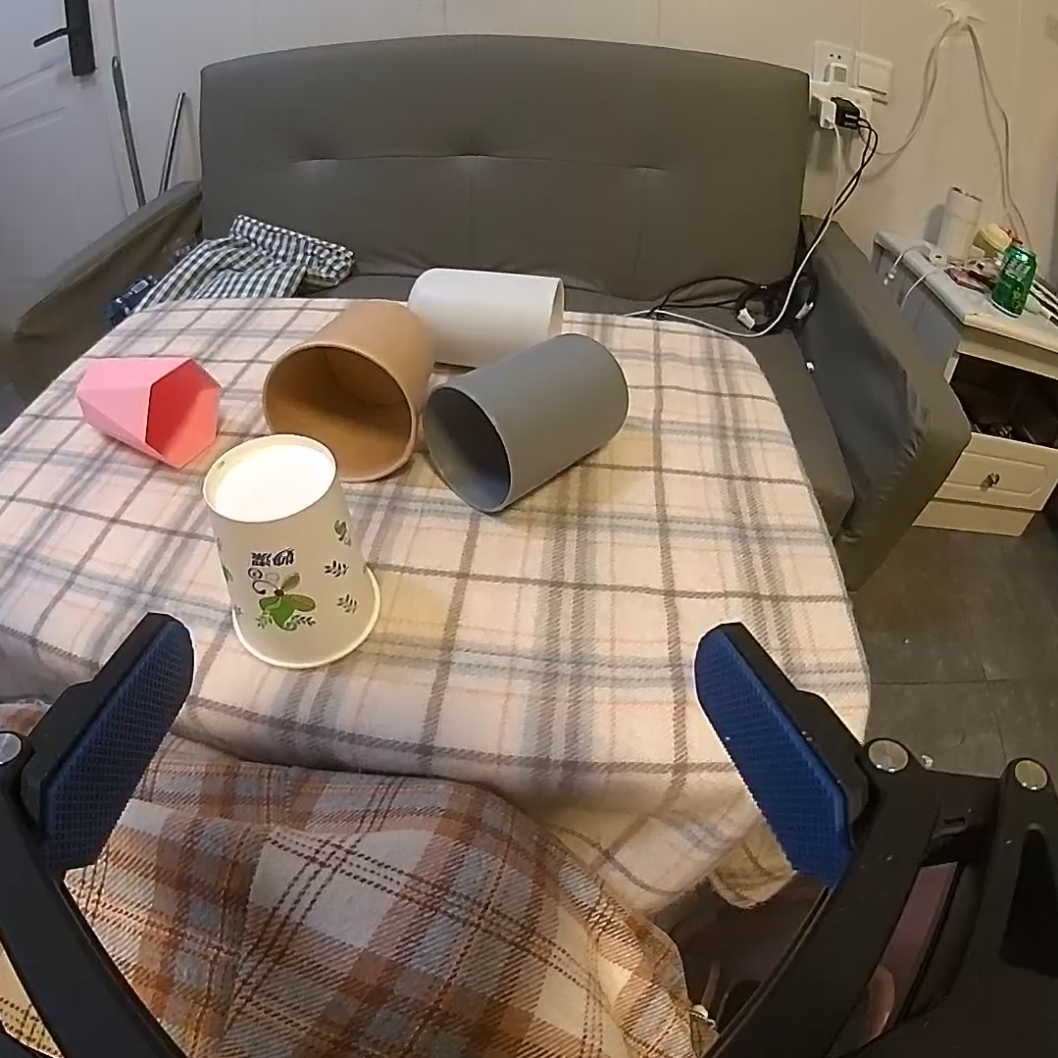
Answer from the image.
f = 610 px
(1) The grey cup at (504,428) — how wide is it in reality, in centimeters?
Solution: approximately 6.5 cm
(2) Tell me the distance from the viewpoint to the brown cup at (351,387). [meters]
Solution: approximately 0.400 m
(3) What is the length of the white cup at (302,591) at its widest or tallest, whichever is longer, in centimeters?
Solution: approximately 9.8 cm
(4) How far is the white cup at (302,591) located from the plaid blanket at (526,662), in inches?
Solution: approximately 3.9 in
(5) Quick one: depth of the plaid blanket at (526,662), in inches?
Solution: approximately 9.7 in
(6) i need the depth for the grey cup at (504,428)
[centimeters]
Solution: approximately 28.1 cm
